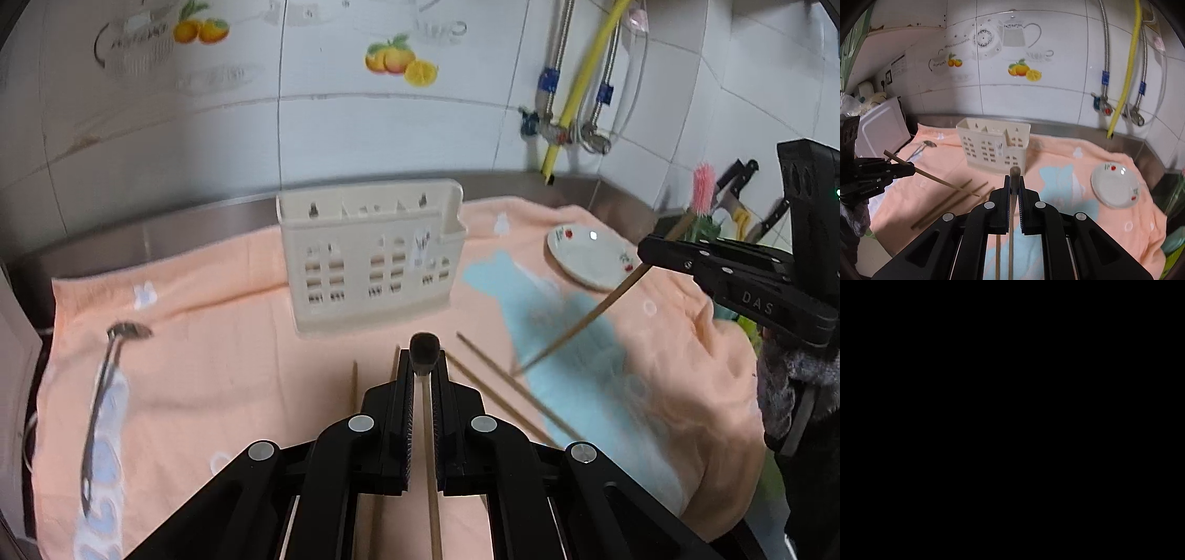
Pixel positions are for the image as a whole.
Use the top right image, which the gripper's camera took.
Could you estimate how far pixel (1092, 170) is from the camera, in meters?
Around 0.371 m.
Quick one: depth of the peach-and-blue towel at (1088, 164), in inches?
Around 15.4 in.
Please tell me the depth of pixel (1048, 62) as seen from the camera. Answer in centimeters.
Around 30.7 cm.
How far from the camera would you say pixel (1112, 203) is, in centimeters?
Around 25.9 cm.
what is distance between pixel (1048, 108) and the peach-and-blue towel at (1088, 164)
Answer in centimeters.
Around 22.7 cm.
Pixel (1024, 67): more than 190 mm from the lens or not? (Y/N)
Y.
